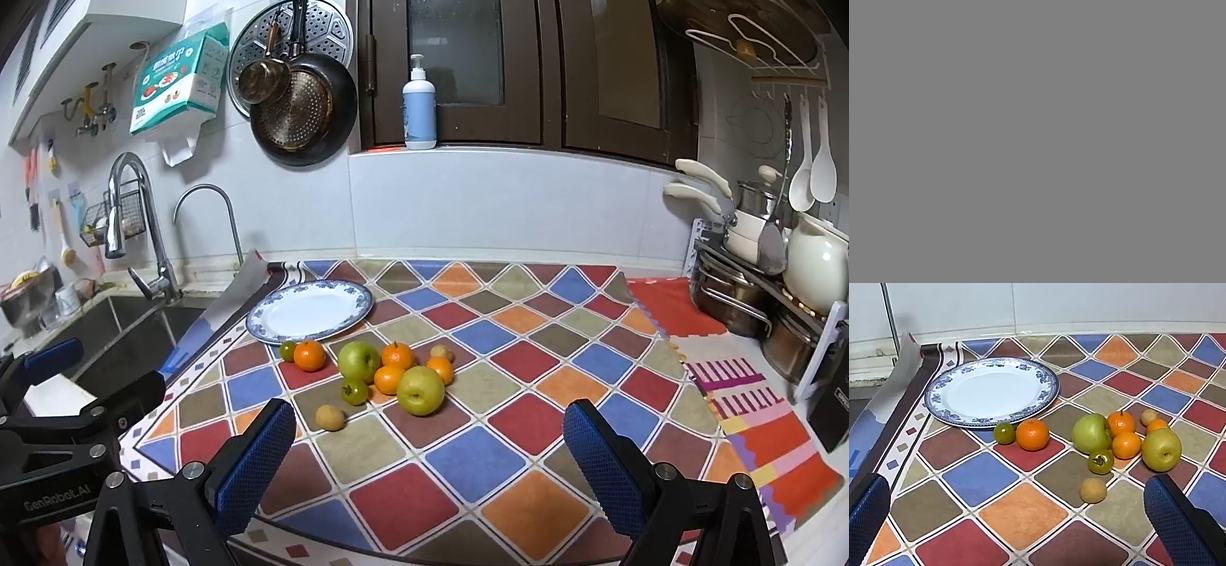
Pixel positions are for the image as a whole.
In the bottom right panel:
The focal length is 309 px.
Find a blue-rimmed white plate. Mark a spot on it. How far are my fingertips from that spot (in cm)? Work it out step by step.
Where the fingertips would meet: at (1016, 468), depth ~ 13.1 cm
Blue-rimmed white plate: at (993, 393), depth ~ 51.4 cm
Forward = object depth - fingertip depth = 51.4 - 13.1 = 38.3 cm
Right of the fingertips ~ -3.9 cm
Down from the fingertips ~ -2.6 cm
Distance = sqrt(forward**2 + right**2 + down**2) = sqrt(38.3**2 + (-3.9)**2 + (-2.6)**2) = 38.6 cm
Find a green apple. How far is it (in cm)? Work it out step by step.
Pixel: (1090, 433)
Opposite edges: (1085, 414), (1093, 452)
Span in the image = sqrt((1093 - 1085)**2 + (452 - 414)**2) = 39 px
Real span ~ 4.5 cm
Distance from the camera = focal length * real span / span in the image = 309 * 4.5 / 39 = 35.7 cm
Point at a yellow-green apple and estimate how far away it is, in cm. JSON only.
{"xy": [1161, 448], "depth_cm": 31.1}
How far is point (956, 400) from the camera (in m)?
0.499
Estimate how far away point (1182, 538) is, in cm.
7.4
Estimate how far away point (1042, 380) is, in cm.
52.3
